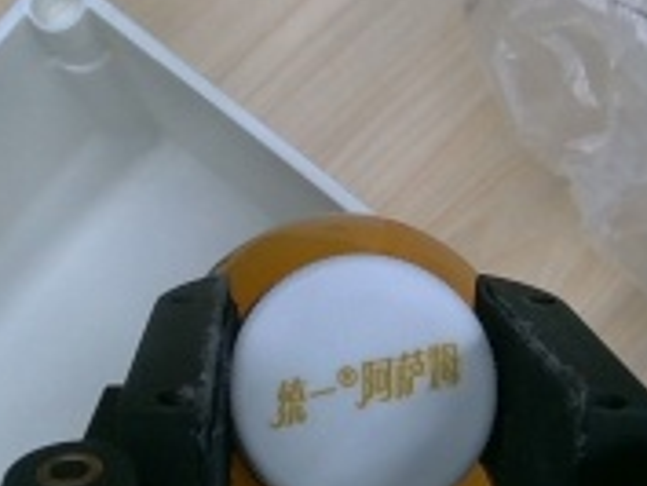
Find the distance between pixel <45, 235> and pixel <283, 67>. (in cm) No need to be exact.
Answer: Looks like 11 centimeters.
Of pixel <305, 202> and pixel <297, 60>, which one is farther from the camera?
Answer: Pixel <297, 60>.
I'm wondering how far pixel <550, 374> is from pixel <31, 334>. (in cm) No need to be exact.
Answer: Close to 26 centimeters.
Of pixel <45, 235> and pixel <550, 374>, which lies nearer to the camera?
Answer: The closer one is pixel <550, 374>.
distance from camera to pixel <31, 334> in cm? No need to be exact.
Answer: Somewhere near 30 centimeters.
Using depth, how far is pixel <378, 107> from pixel <305, 202> in cm? No need to be exact.
Answer: Roughly 8 centimeters in a straight line.
What's the distance to pixel <283, 67> from the camera position in cm? No need to be exact.
Answer: I'd say 32 centimeters.
